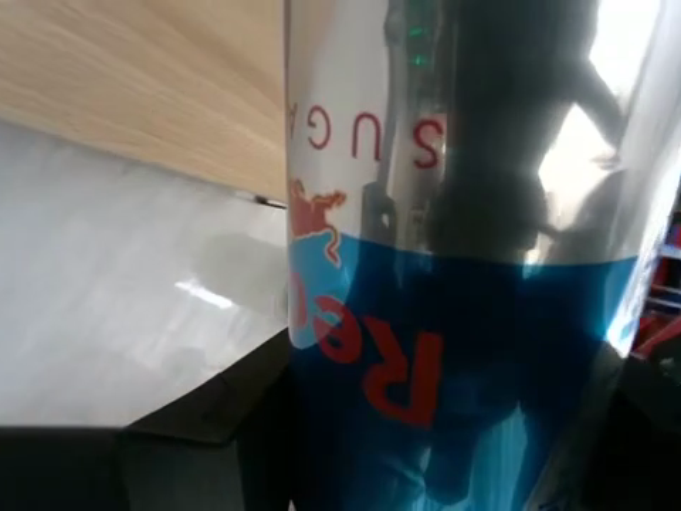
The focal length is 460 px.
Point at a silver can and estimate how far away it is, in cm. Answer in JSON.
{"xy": [493, 115], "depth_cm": 5.4}
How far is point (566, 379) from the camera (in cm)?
6.3
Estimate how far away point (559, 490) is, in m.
0.07
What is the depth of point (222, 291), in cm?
32.3
